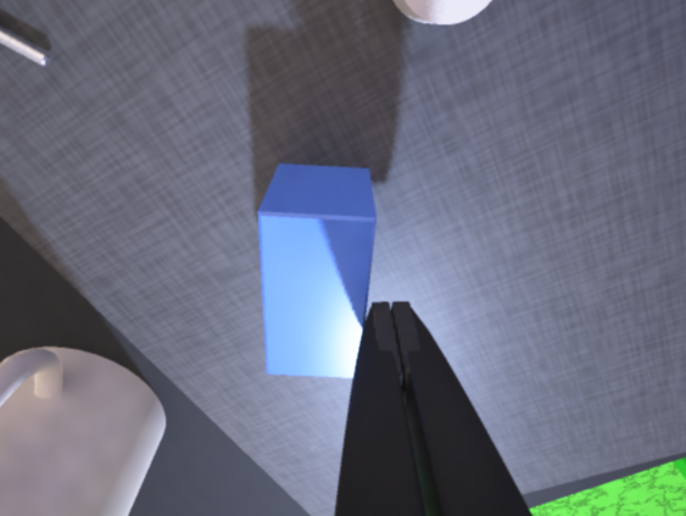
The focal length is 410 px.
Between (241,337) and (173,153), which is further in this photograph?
(241,337)

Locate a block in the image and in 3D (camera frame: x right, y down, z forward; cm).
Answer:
(316, 267), at (-0.8, 0.3, 12.3)

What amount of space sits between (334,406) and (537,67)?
0.182m

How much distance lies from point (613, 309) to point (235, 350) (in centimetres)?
17.8

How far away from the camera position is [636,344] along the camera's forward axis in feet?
0.649

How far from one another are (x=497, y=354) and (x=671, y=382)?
95 mm

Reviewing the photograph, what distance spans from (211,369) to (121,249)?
0.246ft

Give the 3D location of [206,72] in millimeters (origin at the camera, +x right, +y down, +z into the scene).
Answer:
(-46, -62, 136)

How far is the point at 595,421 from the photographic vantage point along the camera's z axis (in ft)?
0.744

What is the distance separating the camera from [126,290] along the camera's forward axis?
18.2 cm

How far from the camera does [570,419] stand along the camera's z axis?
22.6 cm

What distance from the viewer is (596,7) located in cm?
12.6

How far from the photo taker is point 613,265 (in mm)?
175

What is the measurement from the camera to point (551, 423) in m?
0.228

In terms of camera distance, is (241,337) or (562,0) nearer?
(562,0)

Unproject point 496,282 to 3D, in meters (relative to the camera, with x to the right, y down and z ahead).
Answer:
(0.067, 0.011, 0.179)

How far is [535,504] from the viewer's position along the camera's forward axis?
27.0 cm

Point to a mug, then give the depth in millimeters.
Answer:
(51,450), 163 millimeters
